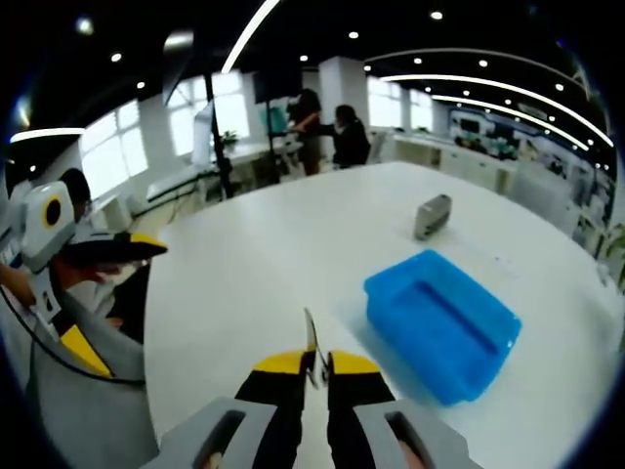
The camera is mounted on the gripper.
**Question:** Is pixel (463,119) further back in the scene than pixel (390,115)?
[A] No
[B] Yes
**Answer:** [A] No

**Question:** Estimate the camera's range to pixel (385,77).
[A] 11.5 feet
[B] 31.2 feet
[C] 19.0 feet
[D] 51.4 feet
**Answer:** [A] 11.5 feet

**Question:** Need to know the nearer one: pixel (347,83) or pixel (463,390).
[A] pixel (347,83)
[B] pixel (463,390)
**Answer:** [B] pixel (463,390)

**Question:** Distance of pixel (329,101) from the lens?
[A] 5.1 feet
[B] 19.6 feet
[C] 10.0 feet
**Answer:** [C] 10.0 feet

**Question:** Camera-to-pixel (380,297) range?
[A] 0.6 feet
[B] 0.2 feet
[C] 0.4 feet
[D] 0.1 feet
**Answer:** [A] 0.6 feet

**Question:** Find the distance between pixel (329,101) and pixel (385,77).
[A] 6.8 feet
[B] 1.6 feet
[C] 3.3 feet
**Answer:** [A] 6.8 feet

